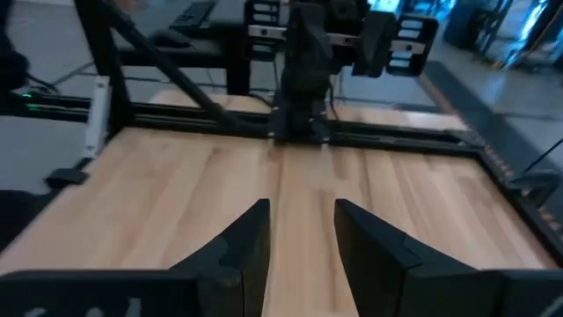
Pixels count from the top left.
Operator: Could you check if pixel 166,138 is closer to the camera than 40 cm?
Robot: no
Operator: From where this photo was taken, how far away is pixel 497,82? (Unit: centimetres)
Robot: around 321.4 cm
Operator: Which one is deeper in the image, pixel 248,41 or pixel 225,49?
Robot: pixel 225,49
Operator: From the camera, how far is pixel 135,99? (Unit: centimetres)
Robot: around 67.5 cm
Operator: Give me the direct distance from pixel 225,49 to pixel 248,41. (Unit: centimetres)
Robot: around 56.8 cm
